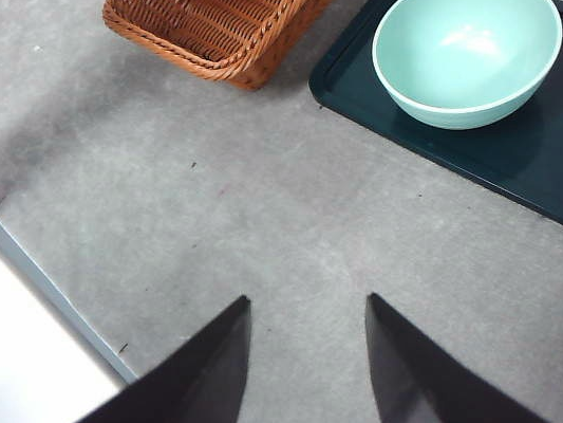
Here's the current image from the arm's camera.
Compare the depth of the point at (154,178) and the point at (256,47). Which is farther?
The point at (154,178)
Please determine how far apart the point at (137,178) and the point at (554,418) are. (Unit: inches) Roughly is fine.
14 inches
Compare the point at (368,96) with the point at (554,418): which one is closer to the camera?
The point at (554,418)
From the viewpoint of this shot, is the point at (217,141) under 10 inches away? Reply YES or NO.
NO
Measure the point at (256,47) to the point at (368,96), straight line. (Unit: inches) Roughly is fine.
4 inches
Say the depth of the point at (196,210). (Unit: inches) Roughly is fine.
16 inches
